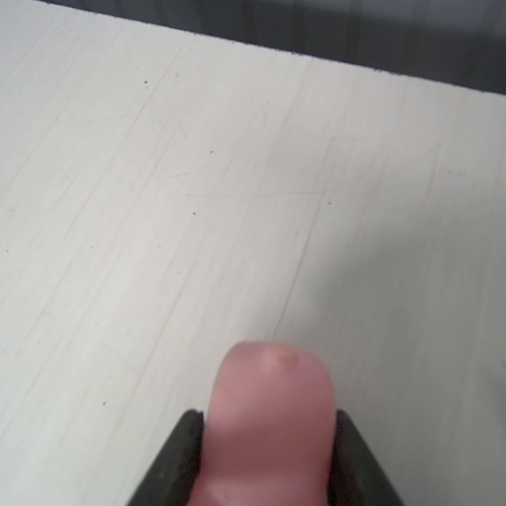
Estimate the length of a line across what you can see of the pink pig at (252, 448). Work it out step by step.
Actual size ≈ 2.8 cm
Edges: (201, 448), (332, 448)
Apparent size = 332 - 201 = 131 px
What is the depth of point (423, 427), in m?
0.101
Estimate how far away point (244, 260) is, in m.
0.128
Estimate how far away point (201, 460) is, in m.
0.081
